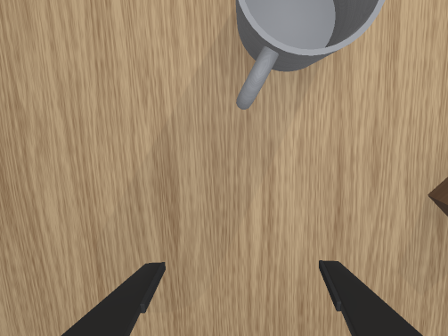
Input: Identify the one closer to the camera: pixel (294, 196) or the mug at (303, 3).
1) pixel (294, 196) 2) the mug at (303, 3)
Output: 2
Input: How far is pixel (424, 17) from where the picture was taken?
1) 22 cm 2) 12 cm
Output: 1
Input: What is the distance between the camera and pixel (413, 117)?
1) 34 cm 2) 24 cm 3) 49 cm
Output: 2
